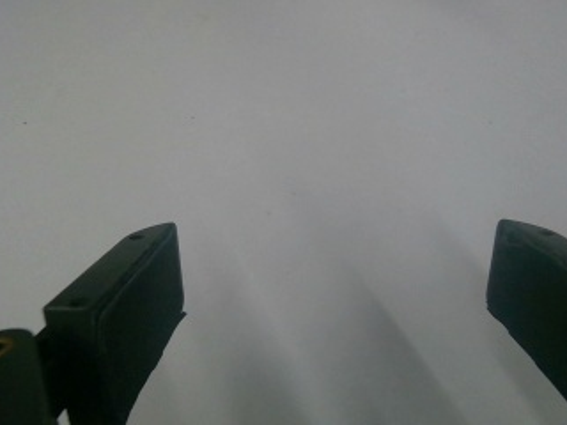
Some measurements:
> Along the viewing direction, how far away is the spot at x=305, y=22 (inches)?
approximately 8.5 inches
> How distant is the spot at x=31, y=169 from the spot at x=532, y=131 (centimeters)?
approximately 22.0 centimeters
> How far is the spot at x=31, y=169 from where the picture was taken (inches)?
approximately 6.4 inches
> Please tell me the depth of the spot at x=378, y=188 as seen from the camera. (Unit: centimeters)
approximately 15.5 centimeters
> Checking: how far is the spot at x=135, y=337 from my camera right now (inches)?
approximately 2.8 inches
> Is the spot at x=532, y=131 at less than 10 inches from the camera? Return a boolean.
true
